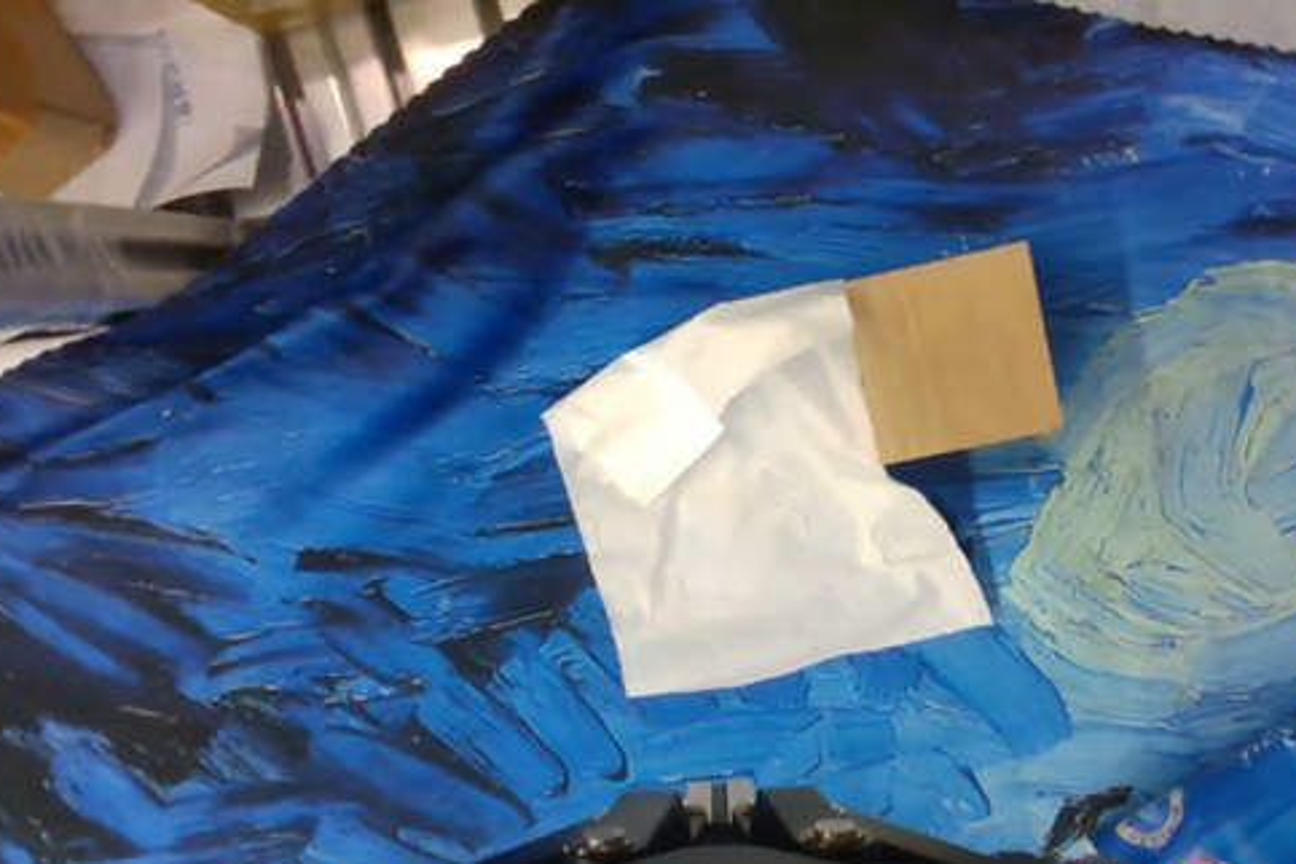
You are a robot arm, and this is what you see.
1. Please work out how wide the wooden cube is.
5.8 cm.
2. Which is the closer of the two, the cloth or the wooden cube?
The wooden cube.
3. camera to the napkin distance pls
43.6 cm.
